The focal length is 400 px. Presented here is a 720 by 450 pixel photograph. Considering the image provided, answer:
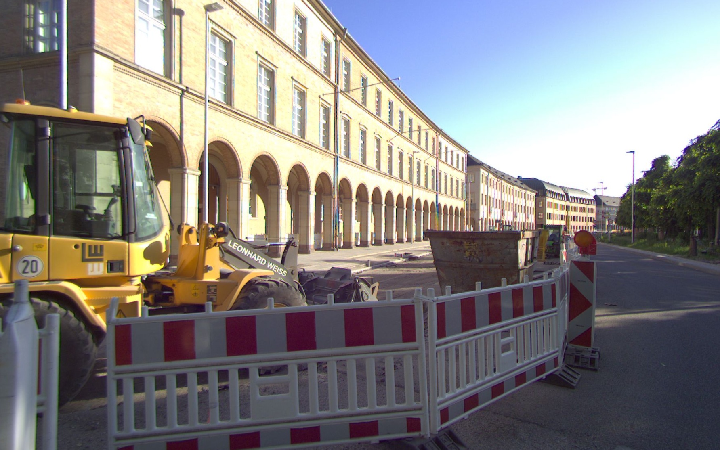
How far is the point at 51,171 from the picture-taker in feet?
12.5

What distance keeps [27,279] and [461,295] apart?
7239 mm

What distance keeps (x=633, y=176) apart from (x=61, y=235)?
265 ft

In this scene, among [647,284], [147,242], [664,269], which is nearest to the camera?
[147,242]

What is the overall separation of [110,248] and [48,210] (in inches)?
34.1

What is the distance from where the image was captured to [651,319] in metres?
6.82

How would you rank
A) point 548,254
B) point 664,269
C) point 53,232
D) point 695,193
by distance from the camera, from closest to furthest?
point 53,232
point 664,269
point 548,254
point 695,193

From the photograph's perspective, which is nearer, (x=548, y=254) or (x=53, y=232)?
(x=53, y=232)

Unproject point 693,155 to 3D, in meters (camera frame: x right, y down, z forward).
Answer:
(30.06, -6.01, 35.96)

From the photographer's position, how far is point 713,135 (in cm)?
2936

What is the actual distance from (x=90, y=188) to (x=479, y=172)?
79060 mm

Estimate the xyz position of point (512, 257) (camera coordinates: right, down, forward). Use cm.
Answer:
(291, 60, 758)

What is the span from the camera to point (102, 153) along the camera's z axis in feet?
13.1

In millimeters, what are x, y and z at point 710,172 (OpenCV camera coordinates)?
(26544, -3833, 30265)

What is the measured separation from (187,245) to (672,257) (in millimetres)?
23189

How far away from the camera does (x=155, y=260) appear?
14.9 ft

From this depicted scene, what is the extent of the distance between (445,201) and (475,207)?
73.2 feet

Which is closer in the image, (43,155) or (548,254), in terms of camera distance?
(43,155)

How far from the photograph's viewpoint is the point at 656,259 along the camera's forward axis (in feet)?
65.6

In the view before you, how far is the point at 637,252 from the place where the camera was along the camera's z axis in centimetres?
2463

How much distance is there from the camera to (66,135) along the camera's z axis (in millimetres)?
4308

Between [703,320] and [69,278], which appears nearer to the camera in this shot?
[69,278]

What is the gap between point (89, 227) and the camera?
386 centimetres
